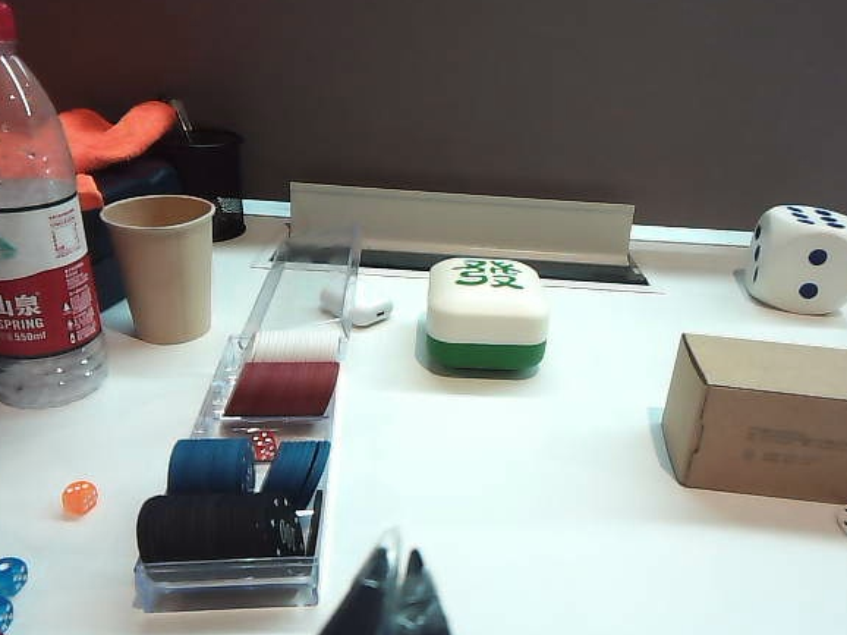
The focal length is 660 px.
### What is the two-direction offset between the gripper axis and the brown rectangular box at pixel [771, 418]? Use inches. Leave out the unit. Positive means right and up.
(6.9, -5.7)

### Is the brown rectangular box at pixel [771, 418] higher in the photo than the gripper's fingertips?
yes

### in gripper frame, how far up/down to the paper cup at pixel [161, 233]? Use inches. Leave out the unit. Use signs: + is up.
-3.6

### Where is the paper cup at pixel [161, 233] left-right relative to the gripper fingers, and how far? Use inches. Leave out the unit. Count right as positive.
-7.5

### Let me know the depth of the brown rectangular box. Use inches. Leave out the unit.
14.1

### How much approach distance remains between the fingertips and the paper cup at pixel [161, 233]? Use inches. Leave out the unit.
13.6

